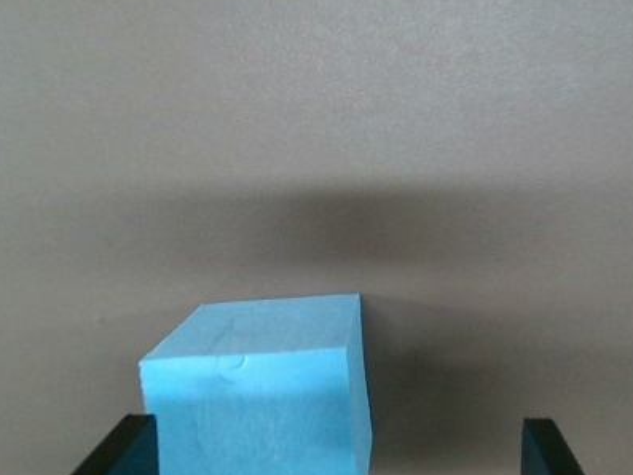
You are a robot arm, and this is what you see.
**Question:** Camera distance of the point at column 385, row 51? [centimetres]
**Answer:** 22.3 centimetres

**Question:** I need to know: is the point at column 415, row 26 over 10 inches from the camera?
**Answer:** nope

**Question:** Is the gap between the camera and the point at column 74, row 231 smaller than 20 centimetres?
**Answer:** nope

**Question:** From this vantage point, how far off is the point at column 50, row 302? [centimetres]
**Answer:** 26.4 centimetres

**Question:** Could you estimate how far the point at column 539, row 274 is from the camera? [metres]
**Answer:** 0.233 metres

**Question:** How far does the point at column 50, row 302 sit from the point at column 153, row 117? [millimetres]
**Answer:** 88 millimetres

